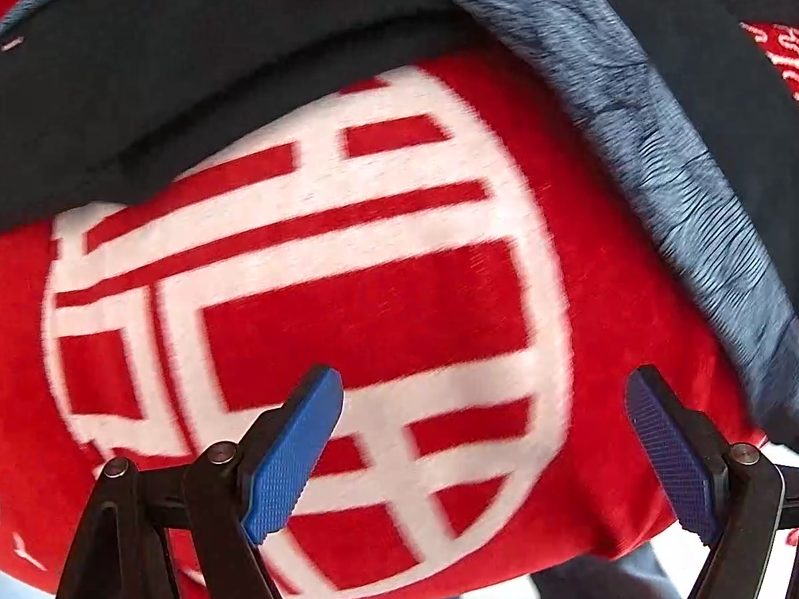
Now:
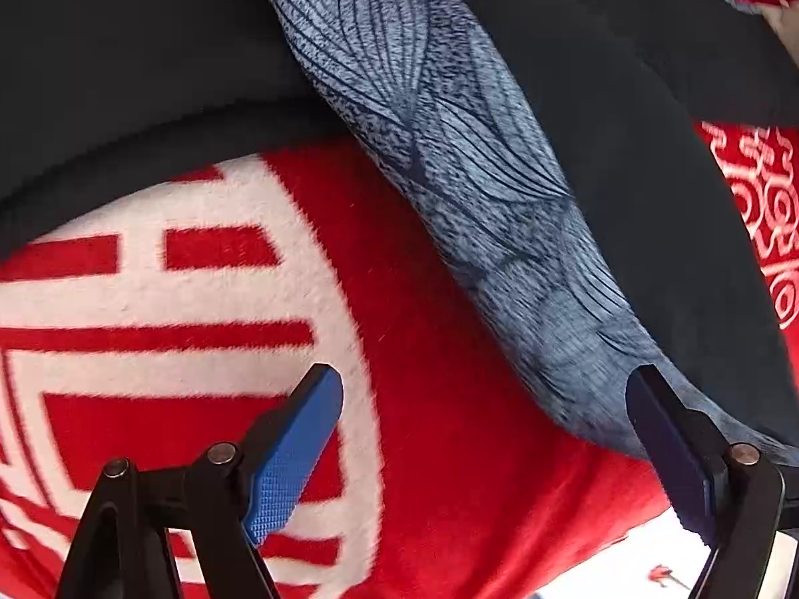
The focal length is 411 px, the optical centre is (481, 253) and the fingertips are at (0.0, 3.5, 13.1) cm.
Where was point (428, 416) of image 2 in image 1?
[602, 252]
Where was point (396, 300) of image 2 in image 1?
[553, 154]
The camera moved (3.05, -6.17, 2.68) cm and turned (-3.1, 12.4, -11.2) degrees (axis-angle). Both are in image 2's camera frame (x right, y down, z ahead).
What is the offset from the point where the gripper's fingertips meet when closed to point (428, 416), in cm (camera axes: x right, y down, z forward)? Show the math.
Match in image 1: (602, 252)
Lens distortion: small
With the camera's turn undone = (602, 252) rotated by (3.1, -12.4, 11.2) degrees = (510, 244)
Shift in y = 244 - 416 = -172 px
Pixels from centre = 244 - 253 = -9 px
Depth = (focal length * move down - pixels from centre * move ahead) / shift = (411 * (-6.17) - (-9) * 2.68) / (-172) = (-2535.87 - (-24.12)) / (-172) = -2511.75 / (-172) = 14.6 cm
Right of the camera ≈ -2.0 cm
Down from the camera ≈ 6.2 cm
From the fingertips = (right, down, depth) - fingertips = (-2.0, 6.2, 14.6) - (0.0, 3.5, 13.1) = (-2.0, 2.7, 1.5) cm
Between the fingers? no
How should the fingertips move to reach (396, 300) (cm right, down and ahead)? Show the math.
Match in image 1: (553, 154)
Lens distortion: small
With the camera's turn undone = (553, 154) rotated by (3.1, -12.4, 11.2) degrees = (484, 140)
Shift in y = 140 - 300 = -160 px
Pixels from centre = 140 - 253 = -113 px
Depth = (focal length * move down - pixels from centre * move ahead) / shift = (411 * (-6.17) - (-113) * 2.68) / (-160) = (-2535.87 - (-302.84)) / (-160) = -2233.03 / (-160) = 14.0 cm
Right of the camera = (x - centre x) * depth / focal length = (396 - 481) * 14.0 / 411 = -2.9 cm
Down from the camera = (y - centre y) * depth / focal length = (300 - 253) * 14.0 / 411 = 1.6 cm
From the fingertips = (right, down, depth) - fingertips = (-2.9, 1.6, 14.0) - (0.0, 3.5, 13.1) = (-2.9, -1.9, 0.9) cm
Between the fingers? maybe
